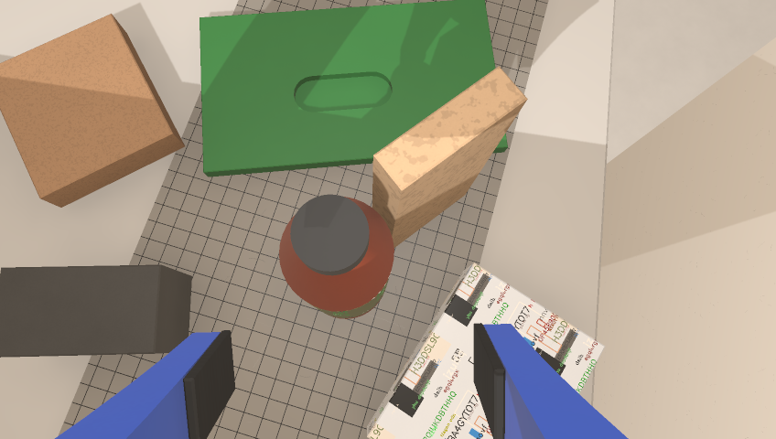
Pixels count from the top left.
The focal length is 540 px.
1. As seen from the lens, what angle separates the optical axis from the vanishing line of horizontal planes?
about 77°
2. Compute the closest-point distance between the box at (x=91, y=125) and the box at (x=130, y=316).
about 5 cm
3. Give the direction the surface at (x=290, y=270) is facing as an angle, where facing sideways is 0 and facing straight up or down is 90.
about 25°
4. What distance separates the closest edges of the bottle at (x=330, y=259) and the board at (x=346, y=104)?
about 5 cm
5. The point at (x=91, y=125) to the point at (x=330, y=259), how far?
about 23 cm
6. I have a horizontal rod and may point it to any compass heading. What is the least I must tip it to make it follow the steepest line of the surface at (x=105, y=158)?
about 1°
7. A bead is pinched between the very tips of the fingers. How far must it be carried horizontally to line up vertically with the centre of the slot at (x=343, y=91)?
about 17 cm
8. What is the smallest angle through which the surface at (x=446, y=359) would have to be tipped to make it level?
about 0°
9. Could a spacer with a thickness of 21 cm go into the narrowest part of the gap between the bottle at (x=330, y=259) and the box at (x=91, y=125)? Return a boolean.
false
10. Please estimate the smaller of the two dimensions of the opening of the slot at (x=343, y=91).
about 3 cm
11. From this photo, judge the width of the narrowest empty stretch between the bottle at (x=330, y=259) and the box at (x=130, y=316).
about 7 cm
